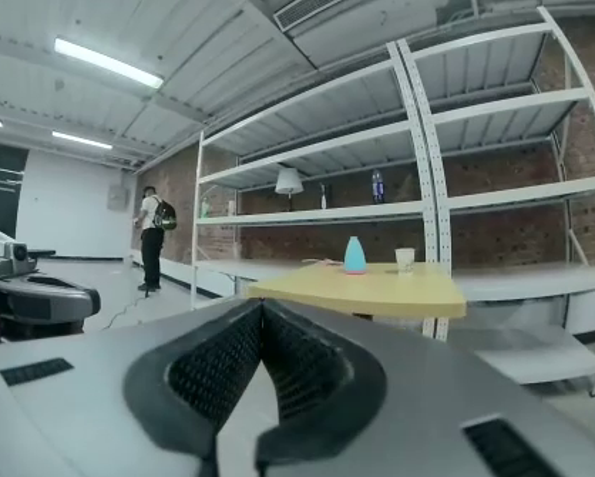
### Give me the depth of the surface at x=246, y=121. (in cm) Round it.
The camera sees the surface at x=246, y=121 at a depth of 159 cm.

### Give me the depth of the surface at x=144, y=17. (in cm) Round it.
The camera sees the surface at x=144, y=17 at a depth of 100 cm.

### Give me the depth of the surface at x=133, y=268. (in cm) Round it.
The camera sees the surface at x=133, y=268 at a depth of 407 cm.

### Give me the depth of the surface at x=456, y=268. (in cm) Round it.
The camera sees the surface at x=456, y=268 at a depth of 141 cm.

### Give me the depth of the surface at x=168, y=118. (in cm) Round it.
The camera sees the surface at x=168, y=118 at a depth of 289 cm.

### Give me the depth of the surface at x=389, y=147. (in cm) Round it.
The camera sees the surface at x=389, y=147 at a depth of 129 cm.

